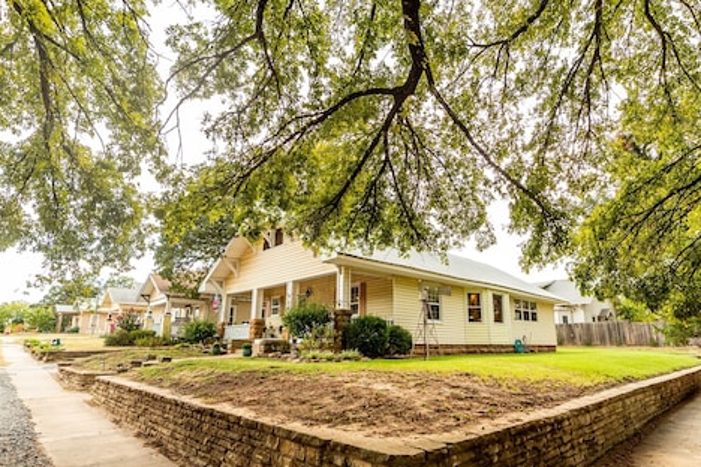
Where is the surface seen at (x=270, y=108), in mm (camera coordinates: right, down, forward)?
(-1183, -1871, 6212)

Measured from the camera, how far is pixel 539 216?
6.56 meters

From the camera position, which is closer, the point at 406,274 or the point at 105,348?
the point at 406,274

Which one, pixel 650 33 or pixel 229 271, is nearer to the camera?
pixel 650 33

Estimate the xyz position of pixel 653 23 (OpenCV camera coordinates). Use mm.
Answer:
(4065, -2793, 5143)

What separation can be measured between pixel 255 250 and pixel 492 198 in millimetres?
13656

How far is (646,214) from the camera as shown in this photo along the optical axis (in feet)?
21.5

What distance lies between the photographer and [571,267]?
7.05 meters

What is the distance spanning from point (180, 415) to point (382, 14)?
241 inches

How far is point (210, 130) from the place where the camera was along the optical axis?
6.18 m

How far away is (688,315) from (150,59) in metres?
12.1

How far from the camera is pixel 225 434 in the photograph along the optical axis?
4.61m

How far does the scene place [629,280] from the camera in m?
7.38

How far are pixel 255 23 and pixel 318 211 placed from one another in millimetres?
2938

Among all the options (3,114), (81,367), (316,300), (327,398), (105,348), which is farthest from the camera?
(105,348)

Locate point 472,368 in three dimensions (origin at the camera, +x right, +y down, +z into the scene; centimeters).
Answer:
(252, 279, 768)

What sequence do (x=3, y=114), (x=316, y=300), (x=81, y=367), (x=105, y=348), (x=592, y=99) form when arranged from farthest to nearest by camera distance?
(x=105, y=348), (x=316, y=300), (x=81, y=367), (x=3, y=114), (x=592, y=99)

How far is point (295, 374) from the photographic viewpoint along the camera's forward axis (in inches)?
273

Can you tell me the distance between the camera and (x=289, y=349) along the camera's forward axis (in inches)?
532

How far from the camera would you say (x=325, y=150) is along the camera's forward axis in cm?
670

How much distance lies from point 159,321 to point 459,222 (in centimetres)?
2501

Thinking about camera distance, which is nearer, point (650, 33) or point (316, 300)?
point (650, 33)

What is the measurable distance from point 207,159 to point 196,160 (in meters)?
0.19
